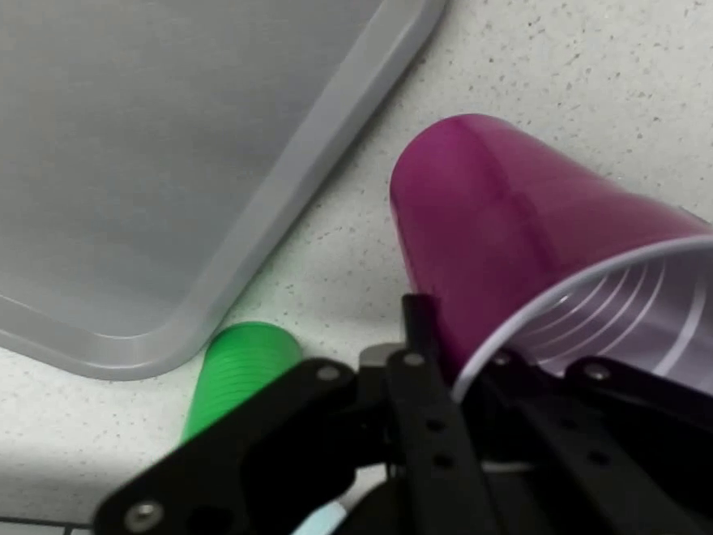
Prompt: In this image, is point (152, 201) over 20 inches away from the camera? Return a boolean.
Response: False

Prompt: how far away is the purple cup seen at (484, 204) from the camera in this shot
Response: 6 inches.

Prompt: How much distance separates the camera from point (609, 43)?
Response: 11 inches.

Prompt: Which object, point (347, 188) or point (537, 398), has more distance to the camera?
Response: Point (347, 188).

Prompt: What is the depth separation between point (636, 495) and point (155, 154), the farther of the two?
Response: 8 inches.

